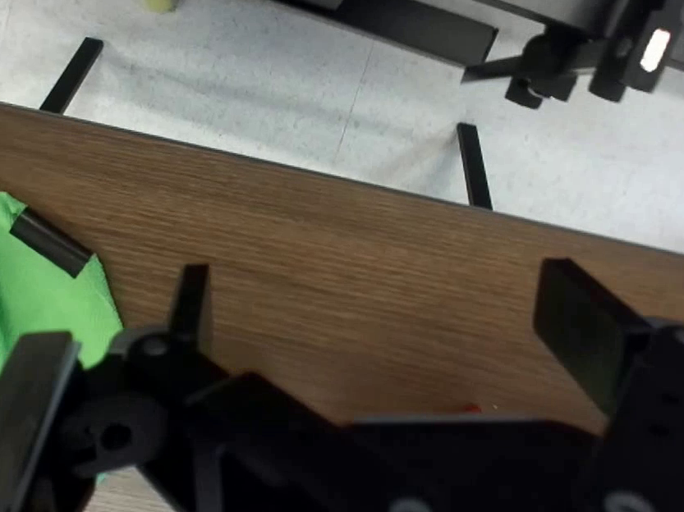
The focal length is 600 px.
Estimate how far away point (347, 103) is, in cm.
111.3
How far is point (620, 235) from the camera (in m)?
1.165
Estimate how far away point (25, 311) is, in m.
0.375
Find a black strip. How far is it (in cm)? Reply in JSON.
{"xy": [35, 231], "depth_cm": 36.0}
